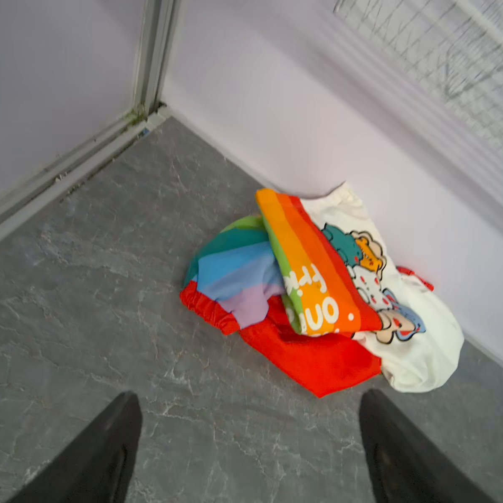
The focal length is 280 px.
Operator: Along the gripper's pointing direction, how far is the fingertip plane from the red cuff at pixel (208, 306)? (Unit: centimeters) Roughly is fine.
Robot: around 19 cm
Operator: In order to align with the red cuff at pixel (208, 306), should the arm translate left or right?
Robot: left
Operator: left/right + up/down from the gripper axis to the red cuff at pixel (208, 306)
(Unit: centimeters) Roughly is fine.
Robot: left by 4 cm, down by 11 cm
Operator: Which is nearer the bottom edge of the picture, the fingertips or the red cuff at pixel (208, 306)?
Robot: the fingertips
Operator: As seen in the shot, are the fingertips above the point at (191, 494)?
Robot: yes
